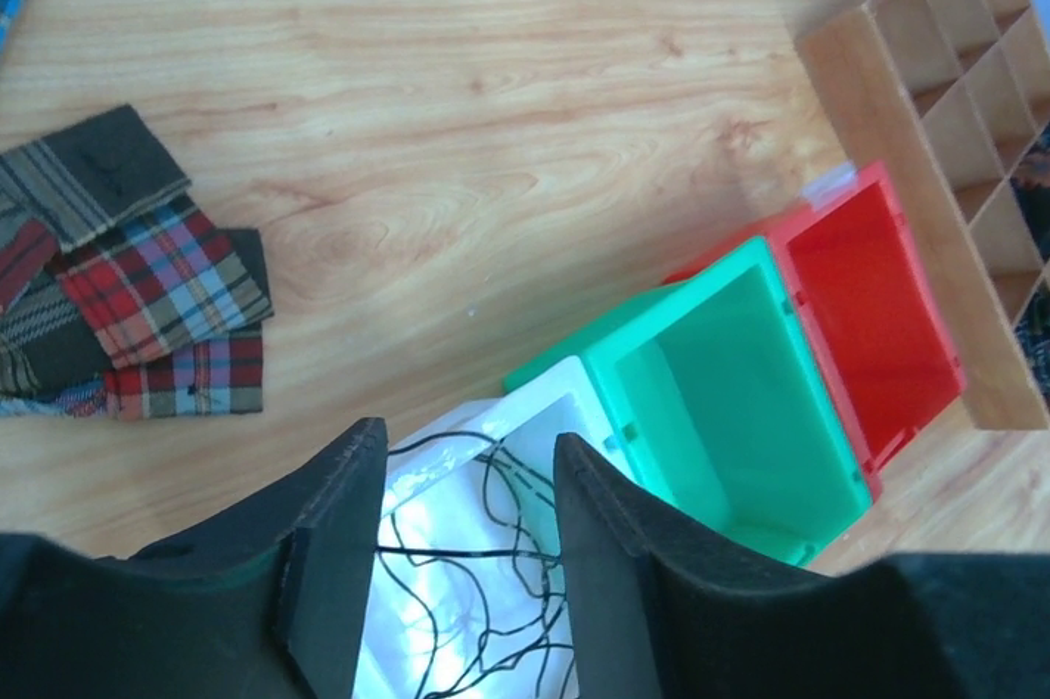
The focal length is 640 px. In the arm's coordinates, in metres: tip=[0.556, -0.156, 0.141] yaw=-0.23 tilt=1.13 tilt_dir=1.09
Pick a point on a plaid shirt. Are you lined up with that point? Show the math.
Plaid shirt: pixel (49, 294)
Going straight down, the gripper lands at: (329, 455)
Gap right in the image ≈ -0.100 m
Gap up in the image ≈ 0.047 m
Image right, in the arm's axes = (cos(yaw), sin(yaw)) = (cos(-0.23), sin(-0.23)) = (0.974, -0.228)
Image up, in the arm's axes = (-sin(yaw), cos(yaw)) = (0.228, 0.974)
Move = gap right × image right + gap up × image up = -0.100 × (0.974, -0.228) + 0.047 × (0.228, 0.974) = (-0.087, 0.069) m
New position = tip + move = (0.556, -0.156) + (-0.087, 0.069) = (0.469, -0.087) m
Distance to move = √((-0.087)² + 0.069²) = 0.111 m
Lined up (within 0.02 m)? 0.111 ≥ 0.02, so no
